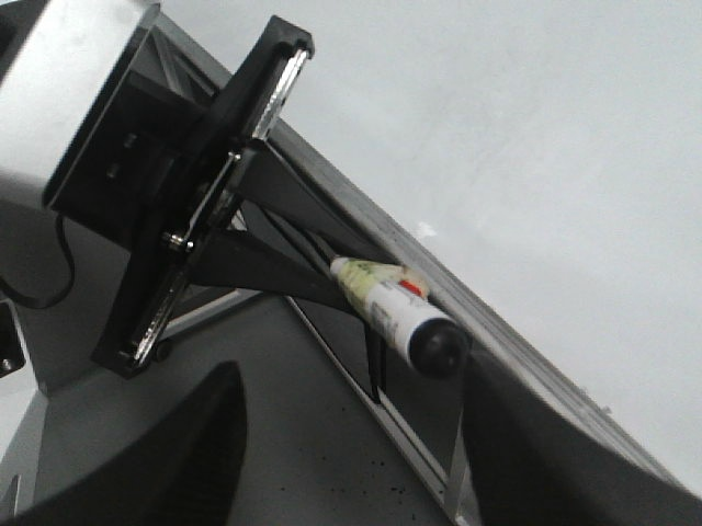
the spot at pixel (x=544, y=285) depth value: 29.0 centimetres.
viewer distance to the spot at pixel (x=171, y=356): 136.9 centimetres.
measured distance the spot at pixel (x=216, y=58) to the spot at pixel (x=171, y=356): 99.9 centimetres.
